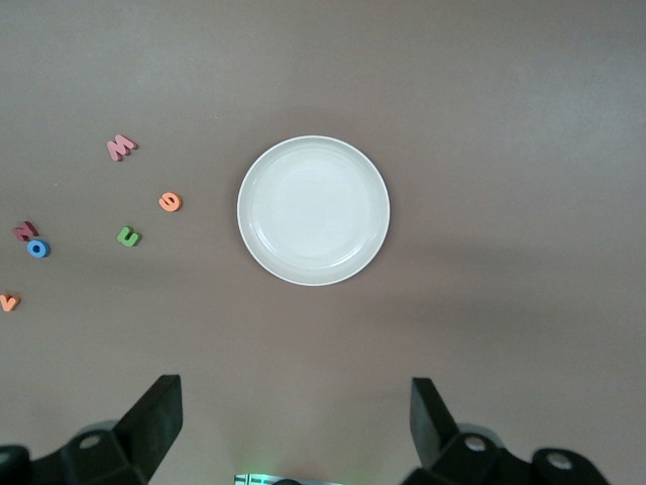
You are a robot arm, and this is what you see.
Prompt: How much does the wrist need to advance for the fingertips to be even with the beige plate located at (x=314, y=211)? Give it in m. Number only.
Response: 0.372

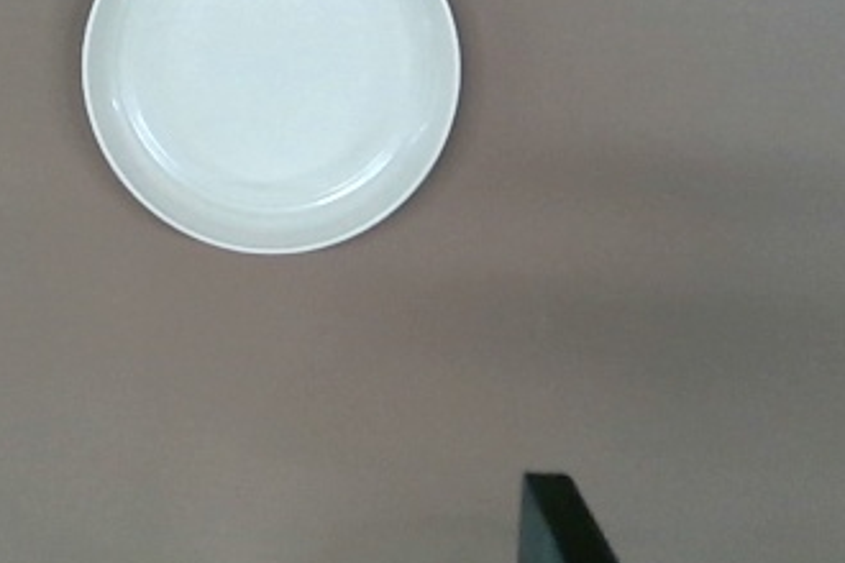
Prompt: How much does the wrist need to advance for the fingertips to be even with the beige plate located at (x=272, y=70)? Give it in m. Number only.
Response: 0.384

